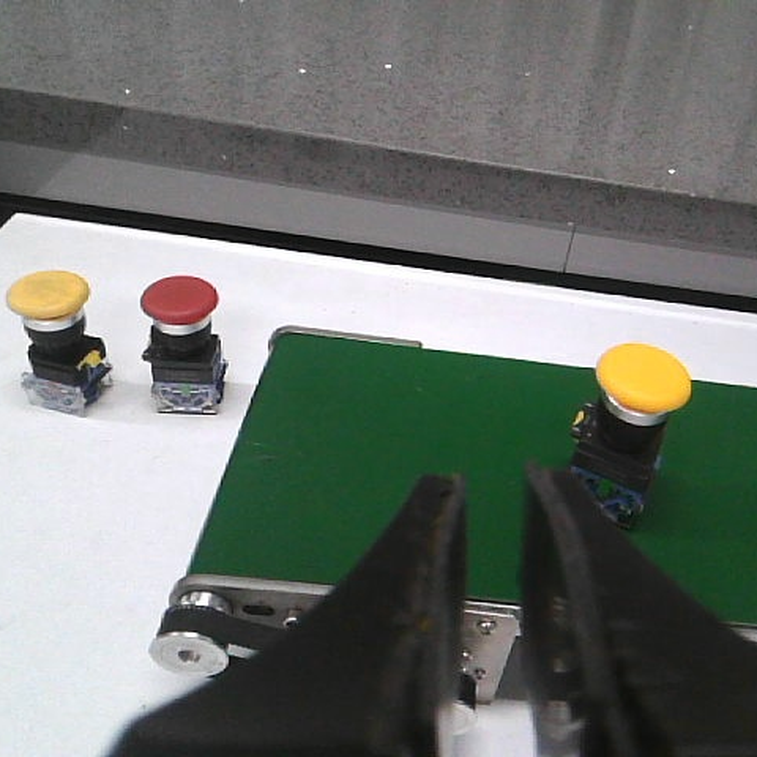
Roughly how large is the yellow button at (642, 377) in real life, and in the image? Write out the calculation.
True size ~ 3.8 cm
Edge pixels: (598, 377), (689, 377)
Apparent size = 689 - 598 = 91 px
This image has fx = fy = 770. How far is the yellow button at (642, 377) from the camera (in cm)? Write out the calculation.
Depth = focal length * true size / apparent size = 770 * 3.8 / 91 = 32.2 cm
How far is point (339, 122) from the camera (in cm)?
55.8
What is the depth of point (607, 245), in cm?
58.9
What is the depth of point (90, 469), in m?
0.410
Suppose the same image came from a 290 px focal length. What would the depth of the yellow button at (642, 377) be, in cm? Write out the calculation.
Depth = focal length * true size / apparent size = 290 * 3.8 / 91 = 12.1 cm
